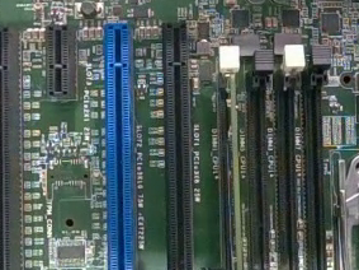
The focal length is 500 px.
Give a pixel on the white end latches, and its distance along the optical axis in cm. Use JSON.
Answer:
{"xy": [231, 58], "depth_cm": 16.5}

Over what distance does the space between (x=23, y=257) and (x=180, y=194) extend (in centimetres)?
6.1

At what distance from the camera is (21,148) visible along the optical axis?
18.4cm

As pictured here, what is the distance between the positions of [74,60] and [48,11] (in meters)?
0.021

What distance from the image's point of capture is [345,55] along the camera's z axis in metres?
0.180

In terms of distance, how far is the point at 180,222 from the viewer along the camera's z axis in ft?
0.594

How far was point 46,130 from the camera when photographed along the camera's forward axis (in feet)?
0.604

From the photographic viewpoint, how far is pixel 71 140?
0.184 metres

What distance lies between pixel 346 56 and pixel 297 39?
2.1cm

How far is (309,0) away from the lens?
0.180m

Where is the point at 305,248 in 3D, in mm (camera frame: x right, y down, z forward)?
(46, 41, 180)

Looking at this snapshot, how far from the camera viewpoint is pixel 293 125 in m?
0.179

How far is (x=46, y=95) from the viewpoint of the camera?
0.184 m

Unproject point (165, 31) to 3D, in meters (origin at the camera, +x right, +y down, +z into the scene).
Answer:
(-0.005, -0.037, 0.176)

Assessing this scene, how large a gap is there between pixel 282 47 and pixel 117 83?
60 mm
